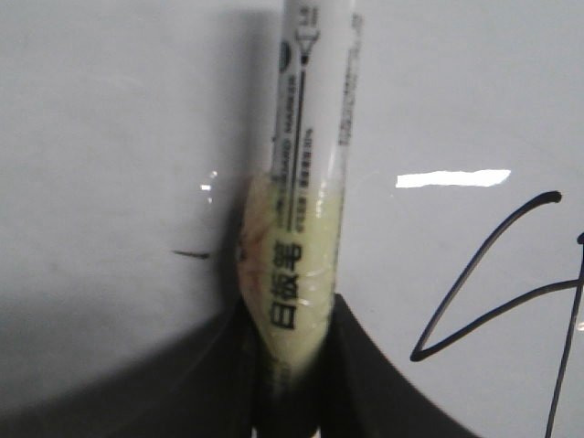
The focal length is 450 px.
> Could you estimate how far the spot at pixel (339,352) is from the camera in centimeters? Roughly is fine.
9
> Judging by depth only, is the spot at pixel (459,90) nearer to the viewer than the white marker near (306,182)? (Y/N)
N
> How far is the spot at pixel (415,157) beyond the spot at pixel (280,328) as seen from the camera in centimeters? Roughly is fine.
3
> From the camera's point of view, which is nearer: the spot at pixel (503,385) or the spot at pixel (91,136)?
spot at pixel (91,136)
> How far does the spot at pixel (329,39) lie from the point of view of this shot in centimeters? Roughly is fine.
9
